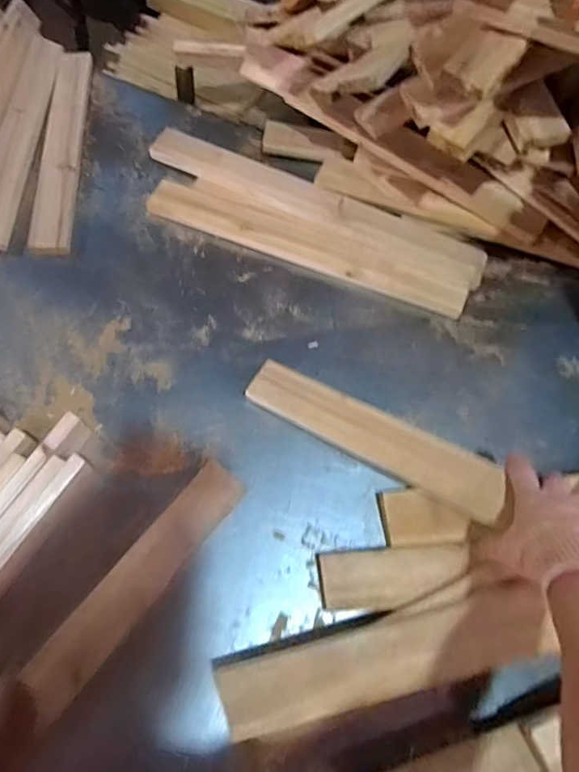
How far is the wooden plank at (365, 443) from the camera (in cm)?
61.3
